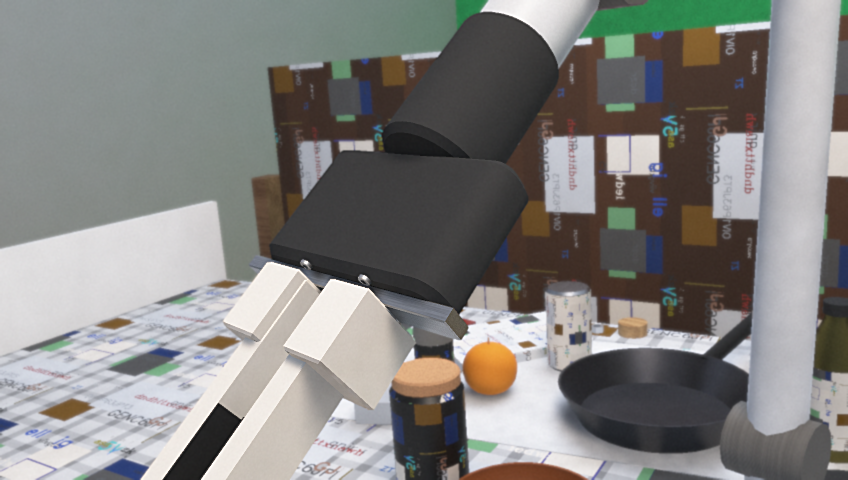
<question>Is the jar @ (429, 421) nearer to the point the photo was taken from than the pan @ (658, 394)?
[1] No [2] Yes</question>
<answer>2</answer>
<question>Is pixel (627, 373) nearer to the point the photo was taken from than the cylinder @ (632, 328)?
[1] No [2] Yes</question>
<answer>2</answer>
<question>Is the can @ (568, 323) nearer to the point the photo was taken from than pixel (594, 48)?
[1] No [2] Yes</question>
<answer>2</answer>
<question>Is pixel (42, 88) nearer to the point the photo was taken from than pixel (581, 318)?
[1] Yes [2] No</question>
<answer>2</answer>
<question>Is pixel (273, 326) nearer to the point the photo was taken from than pixel (586, 364)?
[1] No [2] Yes</question>
<answer>2</answer>
<question>quick q: pixel (699, 238) under 0.6 meters from the cam?
[1] No [2] Yes</question>
<answer>1</answer>
<question>what's the real distance the cylinder @ (632, 328) to the pan @ (658, 394)
[1] 0.071 meters [2] 0.226 meters [3] 0.127 meters</question>
<answer>2</answer>
